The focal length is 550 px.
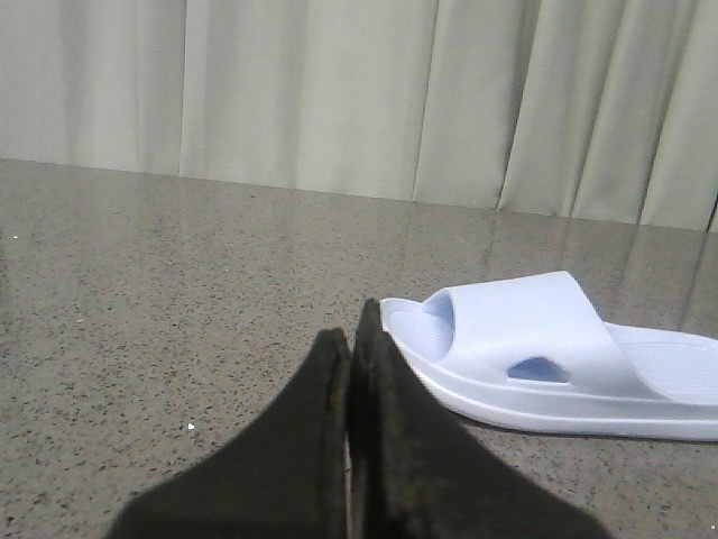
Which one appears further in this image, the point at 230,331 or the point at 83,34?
the point at 83,34

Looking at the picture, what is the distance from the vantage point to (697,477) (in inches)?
10.39

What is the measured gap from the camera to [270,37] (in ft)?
2.244

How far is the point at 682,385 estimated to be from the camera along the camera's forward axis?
30.3 centimetres

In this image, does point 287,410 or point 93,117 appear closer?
point 287,410

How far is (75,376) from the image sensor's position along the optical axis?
28.9 centimetres

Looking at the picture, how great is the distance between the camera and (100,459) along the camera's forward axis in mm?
235

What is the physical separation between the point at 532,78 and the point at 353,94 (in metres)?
0.222

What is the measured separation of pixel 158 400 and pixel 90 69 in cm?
56.7

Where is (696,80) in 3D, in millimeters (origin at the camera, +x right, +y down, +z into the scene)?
(422, -206, 697)

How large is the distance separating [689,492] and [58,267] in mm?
424

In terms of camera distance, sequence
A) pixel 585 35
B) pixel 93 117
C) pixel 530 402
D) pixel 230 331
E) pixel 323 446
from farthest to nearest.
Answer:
pixel 93 117, pixel 585 35, pixel 230 331, pixel 530 402, pixel 323 446

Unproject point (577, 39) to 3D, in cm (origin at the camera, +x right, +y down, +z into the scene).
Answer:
(26.4, -24.8, 67.3)

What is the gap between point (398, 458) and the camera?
0.237 ft

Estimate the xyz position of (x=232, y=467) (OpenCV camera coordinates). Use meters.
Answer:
(-0.015, 0.027, 0.067)

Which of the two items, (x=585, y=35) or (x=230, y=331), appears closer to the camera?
(x=230, y=331)

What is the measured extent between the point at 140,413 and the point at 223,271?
7.50 inches

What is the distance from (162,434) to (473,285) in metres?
0.198

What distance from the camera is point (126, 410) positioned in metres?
0.267

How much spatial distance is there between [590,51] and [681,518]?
586 millimetres

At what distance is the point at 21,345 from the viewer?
312 mm

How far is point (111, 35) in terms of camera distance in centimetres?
68.3

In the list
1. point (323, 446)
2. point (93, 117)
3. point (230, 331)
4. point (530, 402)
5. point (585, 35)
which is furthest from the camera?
point (93, 117)
